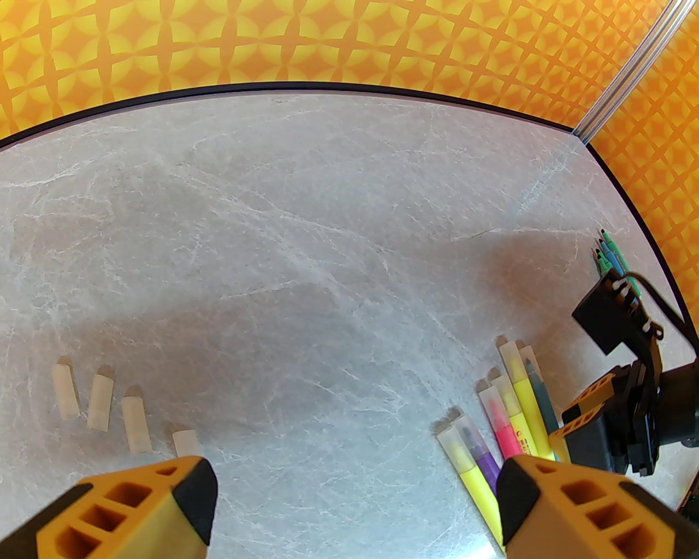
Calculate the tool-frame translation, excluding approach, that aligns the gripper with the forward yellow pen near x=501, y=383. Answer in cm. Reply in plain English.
In the gripper frame, pointing the fingers straight at the forward yellow pen near x=501, y=383 calls for a shift of 13.6 cm right and 10.7 cm down.
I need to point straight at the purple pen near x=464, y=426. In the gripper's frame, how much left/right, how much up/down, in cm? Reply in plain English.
To line the gripper up with the purple pen near x=464, y=426 in its own frame, it should move 9.6 cm right and 11.6 cm down.
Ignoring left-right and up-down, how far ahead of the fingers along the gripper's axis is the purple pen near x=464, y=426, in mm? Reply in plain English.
The remaining forward travel before the fingers are even with the purple pen near x=464, y=426 is 111 mm.
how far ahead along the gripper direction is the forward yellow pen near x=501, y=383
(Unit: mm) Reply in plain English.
Along the gripper's pointing direction, the forward yellow pen near x=501, y=383 lies ahead of the fingertips by 144 mm.
